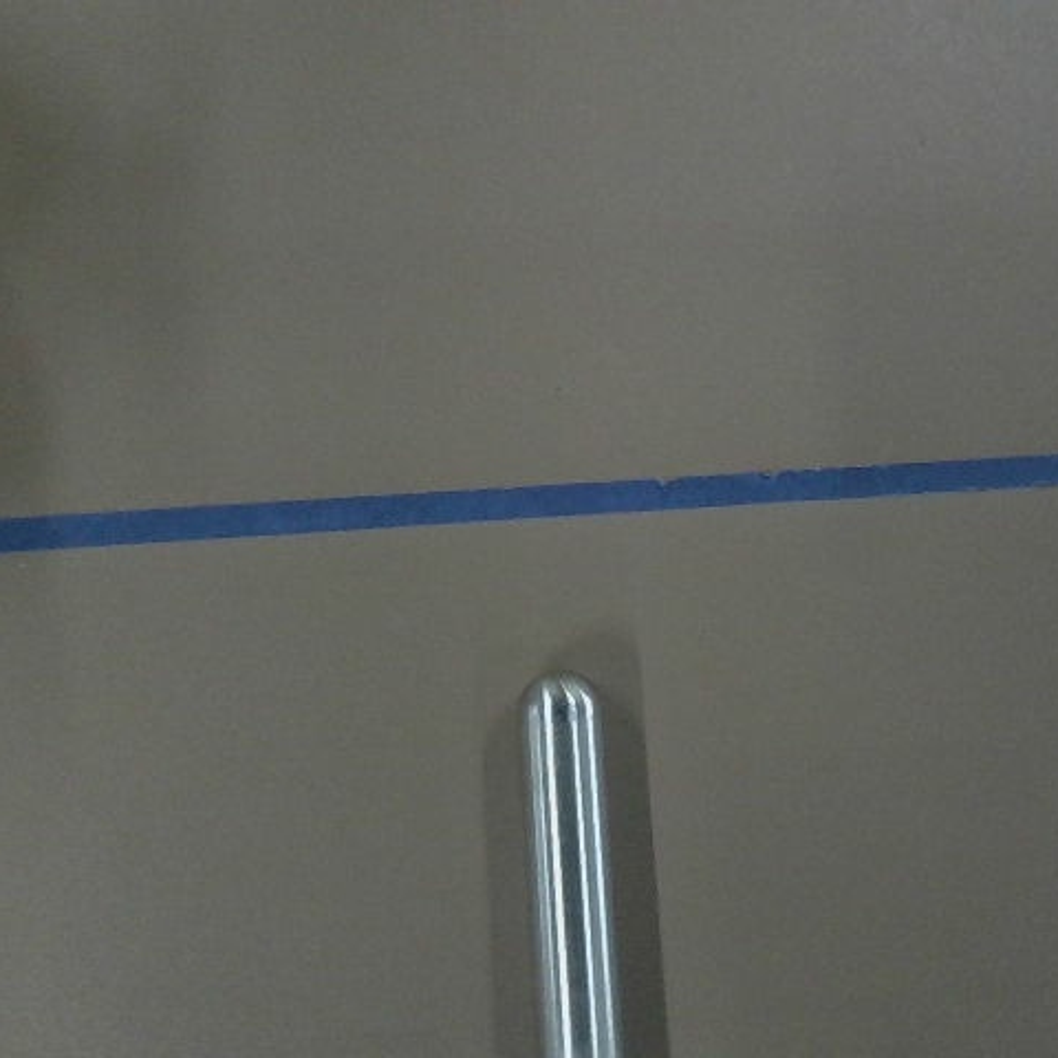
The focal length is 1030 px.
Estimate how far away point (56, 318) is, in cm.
29.3
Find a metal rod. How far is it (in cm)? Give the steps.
Position in the image: (560, 704)
Endpoints: (534, 869), (606, 865)
Size in the image = sqrt((606 - 534)**2 + (869 - 865)**2) = 72 px
Physical size ~ 2.0 cm
Depth = focal length * physical size / size in the image = 1030 * 2.0 / 72 = 28.6 cm
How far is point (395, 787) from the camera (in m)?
0.295
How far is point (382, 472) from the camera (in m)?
0.298
